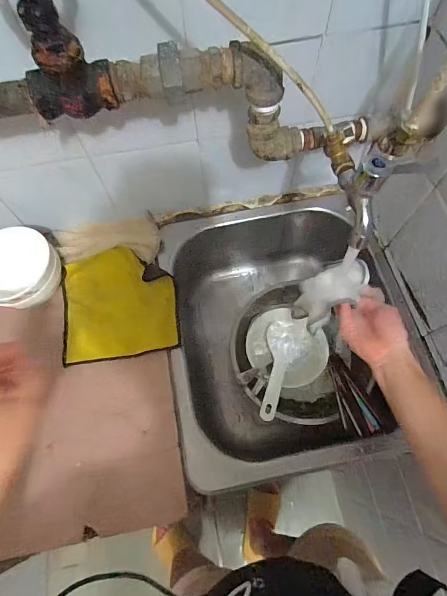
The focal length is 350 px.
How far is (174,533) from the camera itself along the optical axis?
1036 mm

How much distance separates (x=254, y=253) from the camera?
70.0cm

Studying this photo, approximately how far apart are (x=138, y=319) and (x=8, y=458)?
25.1 cm

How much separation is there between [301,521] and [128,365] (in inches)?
34.29

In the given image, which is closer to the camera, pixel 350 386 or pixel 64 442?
pixel 64 442

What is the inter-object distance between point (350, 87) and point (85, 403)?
54.7cm

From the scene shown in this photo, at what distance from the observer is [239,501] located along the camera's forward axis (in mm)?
1066

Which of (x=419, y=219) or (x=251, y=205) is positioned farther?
(x=251, y=205)

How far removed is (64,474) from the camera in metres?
0.449

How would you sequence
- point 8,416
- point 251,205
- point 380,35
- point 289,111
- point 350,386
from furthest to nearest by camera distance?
point 251,205
point 350,386
point 289,111
point 380,35
point 8,416

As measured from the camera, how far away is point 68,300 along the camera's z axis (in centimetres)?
52.7

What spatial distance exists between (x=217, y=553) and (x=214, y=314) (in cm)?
79.2

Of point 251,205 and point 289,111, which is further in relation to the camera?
point 251,205

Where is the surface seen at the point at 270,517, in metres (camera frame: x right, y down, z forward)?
(0.142, 0.662, 1.049)

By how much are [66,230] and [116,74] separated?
0.332 metres

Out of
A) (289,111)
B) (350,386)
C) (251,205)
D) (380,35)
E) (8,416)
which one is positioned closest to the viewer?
(8,416)

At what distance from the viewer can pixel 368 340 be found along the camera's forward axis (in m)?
0.426

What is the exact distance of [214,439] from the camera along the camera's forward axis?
60.4 cm

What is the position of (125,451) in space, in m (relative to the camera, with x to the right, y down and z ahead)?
(-0.132, 0.206, 0.466)

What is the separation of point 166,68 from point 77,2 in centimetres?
10.5

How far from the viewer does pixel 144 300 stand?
53.0 cm

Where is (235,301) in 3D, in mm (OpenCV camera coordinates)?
(24, 7, 704)

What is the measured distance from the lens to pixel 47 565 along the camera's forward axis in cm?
100.1
